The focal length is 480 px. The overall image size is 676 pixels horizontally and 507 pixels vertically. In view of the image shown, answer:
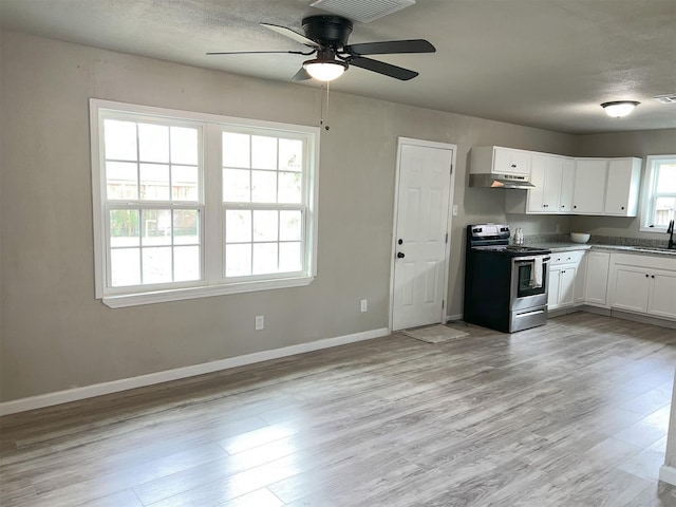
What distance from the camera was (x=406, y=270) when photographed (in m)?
5.30

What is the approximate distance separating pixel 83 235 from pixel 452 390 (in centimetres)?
297

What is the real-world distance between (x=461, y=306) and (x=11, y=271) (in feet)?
15.3

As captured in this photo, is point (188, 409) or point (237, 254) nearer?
point (188, 409)

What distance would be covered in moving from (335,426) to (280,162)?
2.33 metres

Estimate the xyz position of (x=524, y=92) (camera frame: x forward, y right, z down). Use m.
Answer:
(4.19, 1.65, -1.42)

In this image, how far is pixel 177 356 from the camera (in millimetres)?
3799

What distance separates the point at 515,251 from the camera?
17.7 ft

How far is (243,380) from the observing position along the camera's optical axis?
3799 millimetres

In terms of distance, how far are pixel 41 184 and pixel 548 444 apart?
12.0ft

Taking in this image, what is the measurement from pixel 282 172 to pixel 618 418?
3.25 metres

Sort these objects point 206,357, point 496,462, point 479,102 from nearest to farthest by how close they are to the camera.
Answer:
point 496,462 → point 206,357 → point 479,102

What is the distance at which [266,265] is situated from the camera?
4301 mm

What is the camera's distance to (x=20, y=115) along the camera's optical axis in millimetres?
3012

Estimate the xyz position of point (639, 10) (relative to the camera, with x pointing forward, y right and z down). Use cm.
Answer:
(227, 144, -117)

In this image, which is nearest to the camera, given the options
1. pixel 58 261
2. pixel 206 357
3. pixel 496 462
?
pixel 496 462

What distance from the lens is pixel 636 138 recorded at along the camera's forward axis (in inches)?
256

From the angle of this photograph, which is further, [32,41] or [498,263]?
[498,263]

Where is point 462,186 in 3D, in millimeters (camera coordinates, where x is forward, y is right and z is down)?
(5703, 1490, -805)

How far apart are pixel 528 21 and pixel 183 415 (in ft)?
10.3

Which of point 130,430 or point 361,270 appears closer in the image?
point 130,430

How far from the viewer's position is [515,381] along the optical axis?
3969 mm

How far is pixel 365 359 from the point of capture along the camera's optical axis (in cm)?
439
